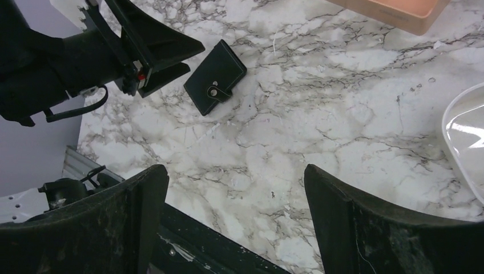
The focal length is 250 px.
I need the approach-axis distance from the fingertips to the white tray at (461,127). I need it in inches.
About 3.3 inches.

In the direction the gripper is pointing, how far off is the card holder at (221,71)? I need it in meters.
The card holder at (221,71) is 0.251 meters ahead.

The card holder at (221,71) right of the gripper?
no

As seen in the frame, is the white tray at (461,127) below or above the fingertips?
In the frame, the white tray at (461,127) is above the fingertips.

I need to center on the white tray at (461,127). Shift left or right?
The white tray at (461,127)? right.

